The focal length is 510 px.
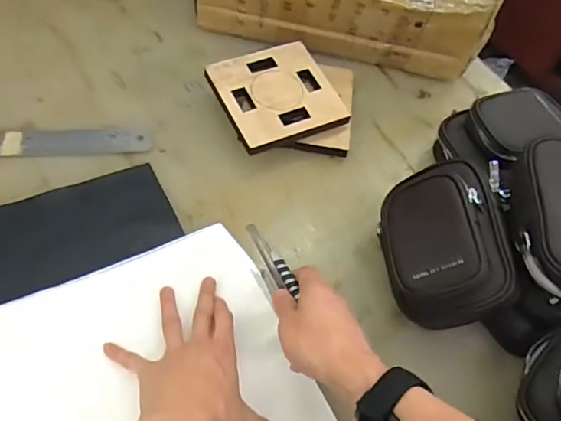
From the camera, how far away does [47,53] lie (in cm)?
73.6

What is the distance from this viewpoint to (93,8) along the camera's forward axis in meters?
0.790

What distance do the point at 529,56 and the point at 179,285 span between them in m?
1.990

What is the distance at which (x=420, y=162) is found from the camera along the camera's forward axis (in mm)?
712

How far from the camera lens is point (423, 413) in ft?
1.145

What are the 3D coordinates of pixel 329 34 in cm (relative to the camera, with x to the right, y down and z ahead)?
(7.3, -26.4, 76.0)

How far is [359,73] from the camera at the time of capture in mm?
783

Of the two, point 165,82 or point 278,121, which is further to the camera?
point 165,82

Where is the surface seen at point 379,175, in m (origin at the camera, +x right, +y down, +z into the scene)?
(0.135, -0.047, 0.686)

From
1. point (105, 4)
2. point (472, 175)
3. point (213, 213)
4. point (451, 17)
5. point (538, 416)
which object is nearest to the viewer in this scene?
point (538, 416)

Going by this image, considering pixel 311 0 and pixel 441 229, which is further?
pixel 311 0

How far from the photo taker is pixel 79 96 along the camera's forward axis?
70.8 cm

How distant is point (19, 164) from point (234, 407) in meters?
0.410

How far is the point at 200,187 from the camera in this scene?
2.128 ft

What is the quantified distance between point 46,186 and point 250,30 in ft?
1.244

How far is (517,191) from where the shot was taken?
53.3cm

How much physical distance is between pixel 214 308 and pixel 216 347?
0.063m

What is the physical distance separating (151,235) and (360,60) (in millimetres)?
419

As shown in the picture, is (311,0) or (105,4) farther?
(105,4)

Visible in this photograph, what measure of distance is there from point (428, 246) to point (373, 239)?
0.413ft

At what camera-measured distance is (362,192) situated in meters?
0.672

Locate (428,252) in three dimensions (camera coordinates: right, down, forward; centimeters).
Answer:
(15.0, 4.2, 51.4)

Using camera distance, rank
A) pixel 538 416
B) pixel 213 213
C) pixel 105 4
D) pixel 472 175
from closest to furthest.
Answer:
pixel 538 416 < pixel 472 175 < pixel 213 213 < pixel 105 4
